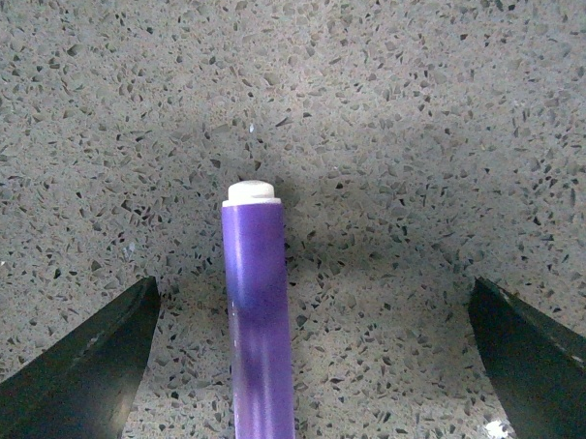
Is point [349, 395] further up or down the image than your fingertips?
down
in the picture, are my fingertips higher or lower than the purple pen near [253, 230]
lower
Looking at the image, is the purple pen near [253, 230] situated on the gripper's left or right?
left
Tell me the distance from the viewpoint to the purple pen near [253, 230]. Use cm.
around 9.2 cm
